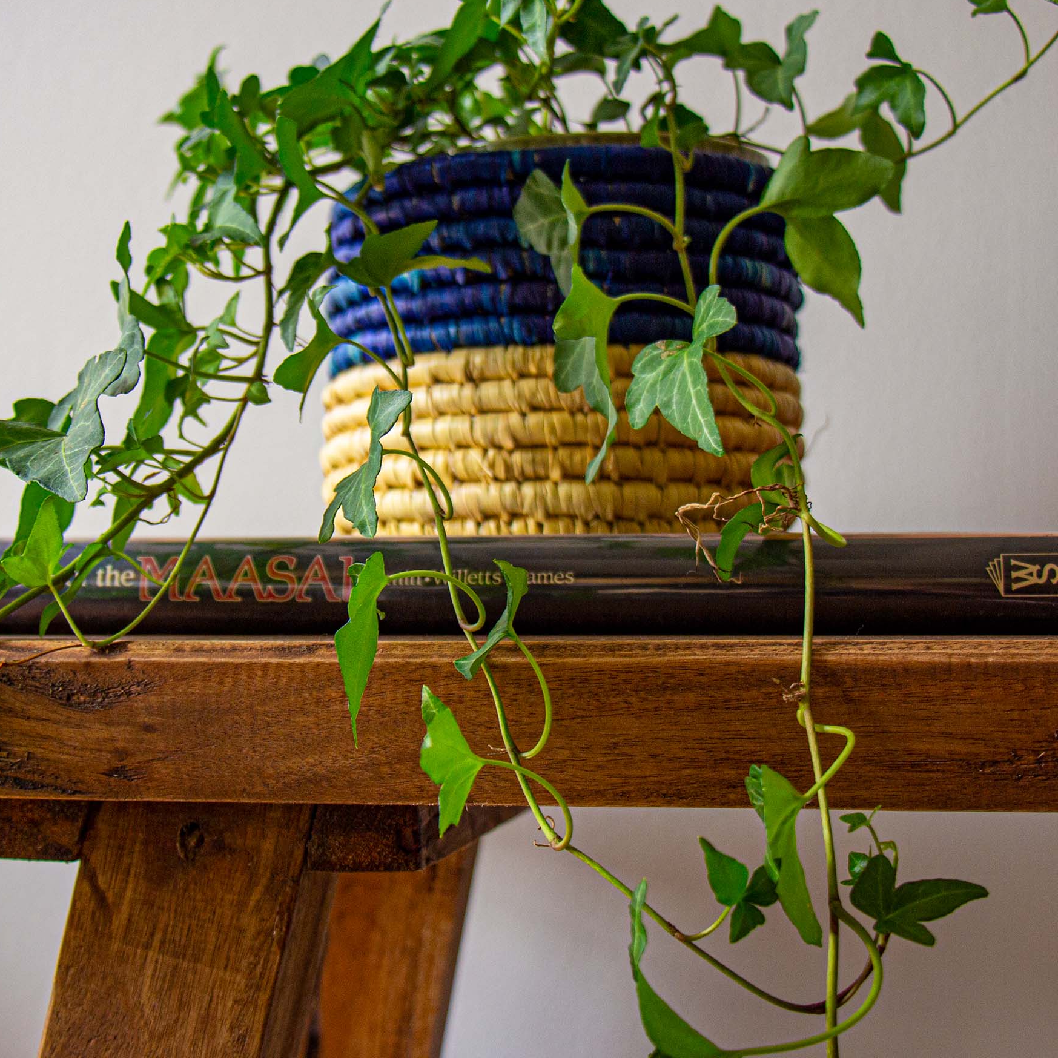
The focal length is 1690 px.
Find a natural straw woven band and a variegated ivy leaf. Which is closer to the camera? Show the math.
Natural straw woven band: at (539, 447), depth ~ 54.5 cm
Variegated ivy leaf: at (65, 419), depth ~ 47.7 cm
Compare the depths: 47.7 < 54.5
Closer to the camera: variegated ivy leaf
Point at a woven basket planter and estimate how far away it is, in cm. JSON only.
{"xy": [510, 343], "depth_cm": 55.0}
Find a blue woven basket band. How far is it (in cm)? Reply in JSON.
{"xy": [598, 269], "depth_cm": 54.4}
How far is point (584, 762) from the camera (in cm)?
43.9
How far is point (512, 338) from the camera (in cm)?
55.0
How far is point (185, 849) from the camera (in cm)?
48.7
